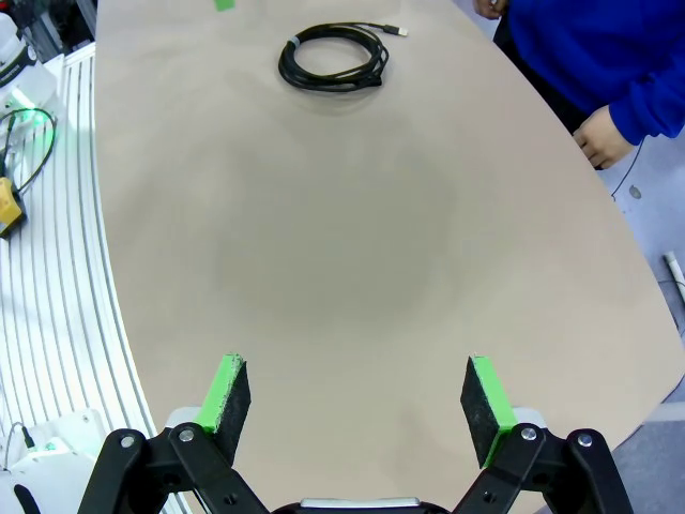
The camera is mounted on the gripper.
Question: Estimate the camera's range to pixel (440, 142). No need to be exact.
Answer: 43 centimetres

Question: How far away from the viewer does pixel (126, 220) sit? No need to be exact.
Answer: 39 centimetres

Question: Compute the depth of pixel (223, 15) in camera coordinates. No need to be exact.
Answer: 51 centimetres

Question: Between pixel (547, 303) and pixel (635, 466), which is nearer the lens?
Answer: pixel (547, 303)

